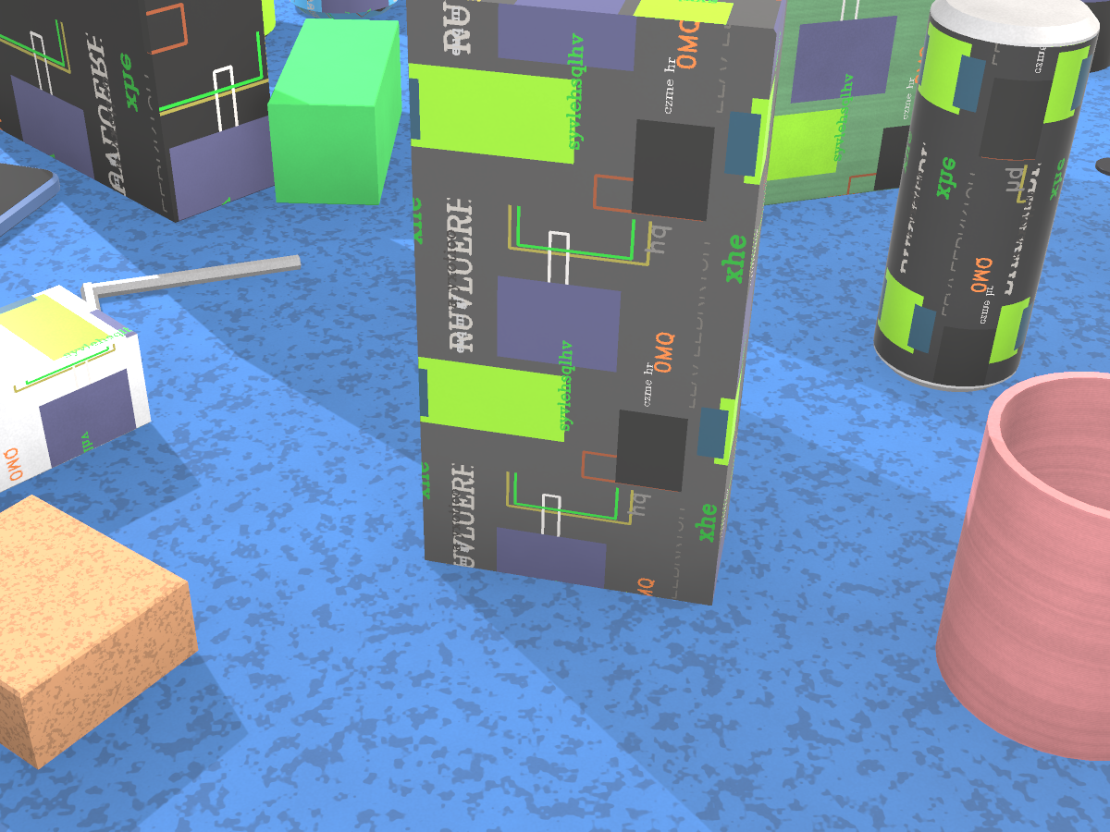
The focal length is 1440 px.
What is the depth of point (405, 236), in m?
0.609
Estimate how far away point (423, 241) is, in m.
0.372
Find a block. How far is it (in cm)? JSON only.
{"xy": [337, 113], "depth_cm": 60.9}
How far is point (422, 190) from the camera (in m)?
0.364
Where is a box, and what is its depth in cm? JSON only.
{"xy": [79, 629], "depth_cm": 36.6}
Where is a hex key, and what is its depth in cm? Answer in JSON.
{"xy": [186, 278], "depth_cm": 56.6}
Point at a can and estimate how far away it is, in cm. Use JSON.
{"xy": [980, 186], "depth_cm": 47.0}
